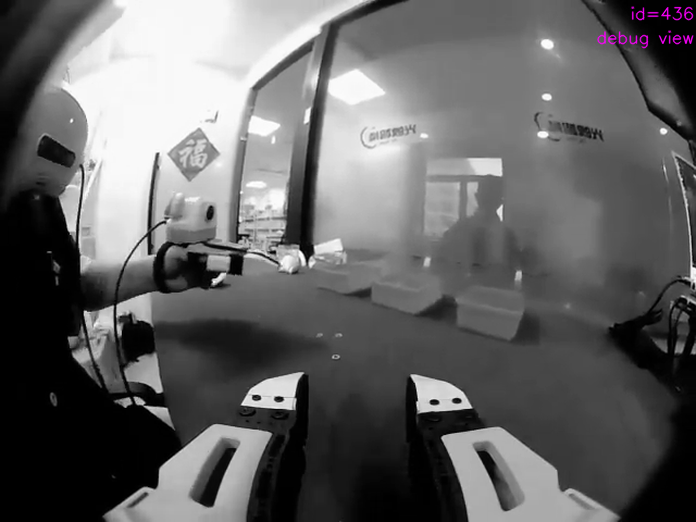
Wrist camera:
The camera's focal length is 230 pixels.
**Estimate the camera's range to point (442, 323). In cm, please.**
38.9cm

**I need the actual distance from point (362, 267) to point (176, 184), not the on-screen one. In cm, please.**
159.8cm

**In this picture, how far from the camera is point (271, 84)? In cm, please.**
136.6cm

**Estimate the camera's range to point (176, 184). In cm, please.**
123.0cm

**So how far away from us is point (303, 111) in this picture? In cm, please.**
95.6cm

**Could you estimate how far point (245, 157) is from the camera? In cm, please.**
158.7cm

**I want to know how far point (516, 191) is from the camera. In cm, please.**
51.0cm

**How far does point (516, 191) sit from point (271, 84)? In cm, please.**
196.9cm

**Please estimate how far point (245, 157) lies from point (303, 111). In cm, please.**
92.4cm

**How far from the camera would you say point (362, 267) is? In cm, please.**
68.5cm

